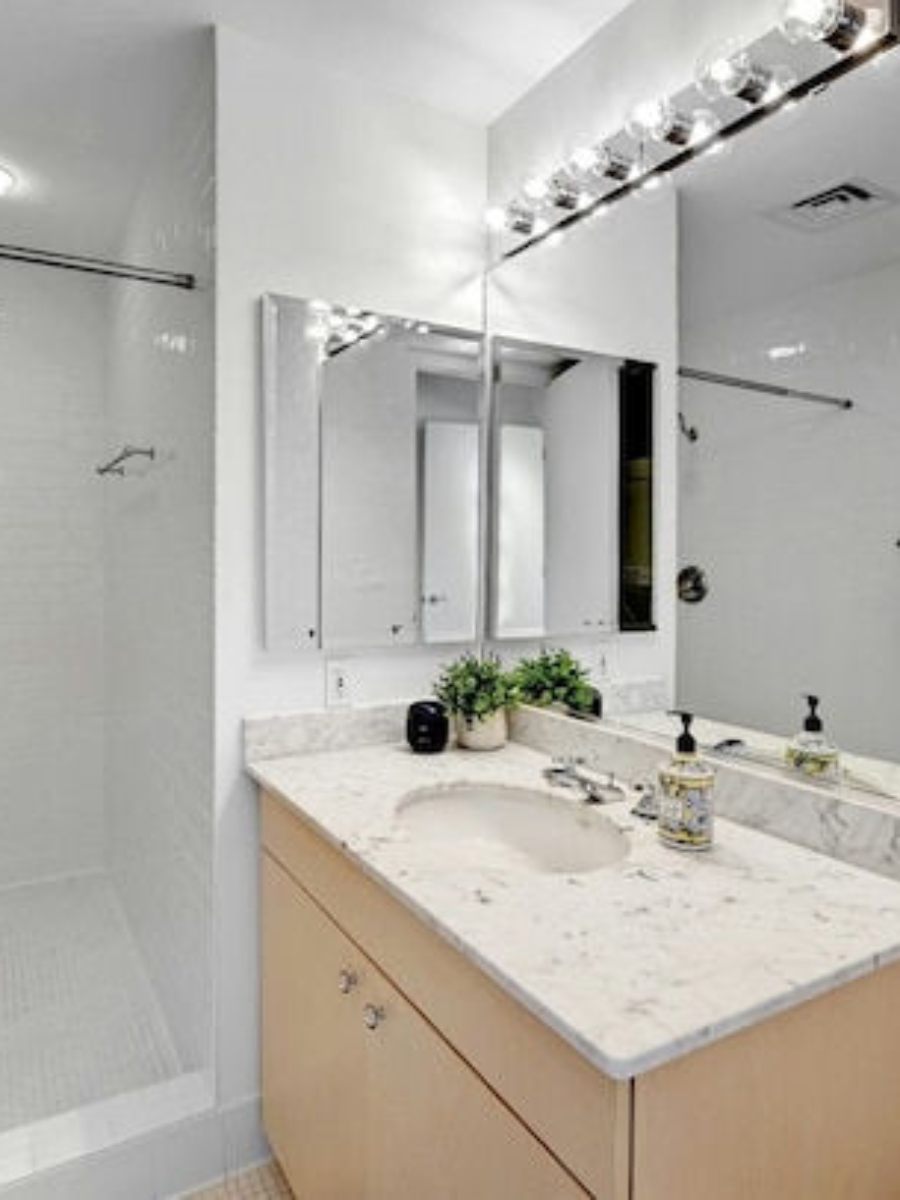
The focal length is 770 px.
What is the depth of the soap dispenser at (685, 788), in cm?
122.3
